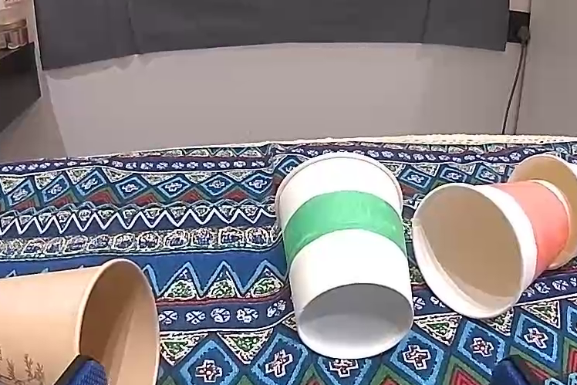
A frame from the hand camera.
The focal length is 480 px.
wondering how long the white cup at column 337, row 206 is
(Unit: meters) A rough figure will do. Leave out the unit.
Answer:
0.11
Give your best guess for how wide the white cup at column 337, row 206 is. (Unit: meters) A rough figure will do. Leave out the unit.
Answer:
0.05
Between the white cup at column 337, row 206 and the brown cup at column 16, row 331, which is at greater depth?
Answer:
white cup
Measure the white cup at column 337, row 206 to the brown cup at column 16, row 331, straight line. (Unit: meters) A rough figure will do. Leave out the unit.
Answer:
0.15
